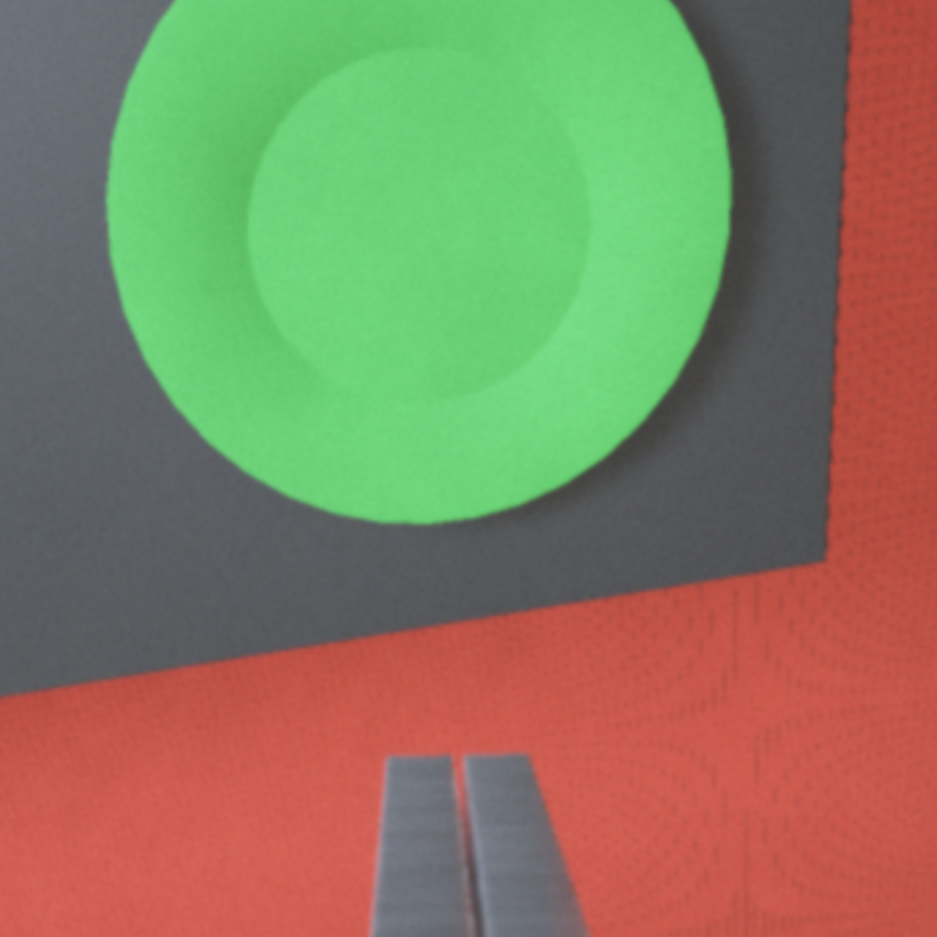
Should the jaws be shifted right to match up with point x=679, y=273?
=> yes
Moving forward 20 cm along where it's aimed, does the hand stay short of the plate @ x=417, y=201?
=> yes
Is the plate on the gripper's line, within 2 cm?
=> no
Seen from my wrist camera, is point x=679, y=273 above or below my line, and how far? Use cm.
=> 1.3 up
